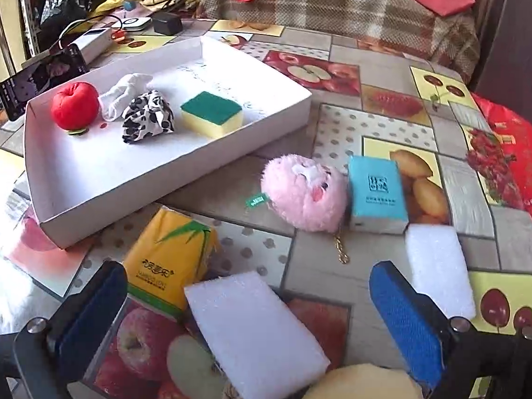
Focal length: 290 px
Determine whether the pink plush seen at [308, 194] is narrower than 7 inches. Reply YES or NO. YES.
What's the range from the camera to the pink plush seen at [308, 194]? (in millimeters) About 217 millimeters.
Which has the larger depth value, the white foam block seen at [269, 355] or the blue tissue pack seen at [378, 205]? The more distant is the blue tissue pack.
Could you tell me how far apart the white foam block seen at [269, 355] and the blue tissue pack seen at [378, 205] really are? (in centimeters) Straight line: 14.9 centimeters.
